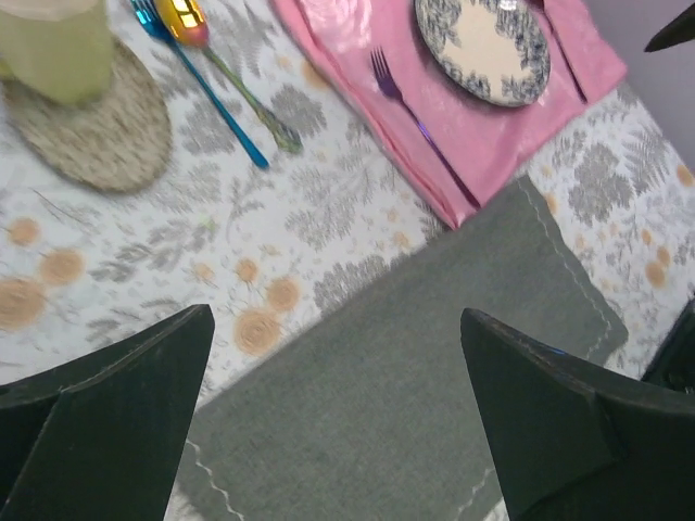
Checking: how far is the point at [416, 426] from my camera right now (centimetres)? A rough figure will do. 40
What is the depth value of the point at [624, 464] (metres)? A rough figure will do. 0.06
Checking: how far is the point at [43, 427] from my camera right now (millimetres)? 66
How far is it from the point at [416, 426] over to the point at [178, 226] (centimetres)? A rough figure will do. 28
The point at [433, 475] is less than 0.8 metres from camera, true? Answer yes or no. yes
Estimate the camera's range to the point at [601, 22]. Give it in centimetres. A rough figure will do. 70
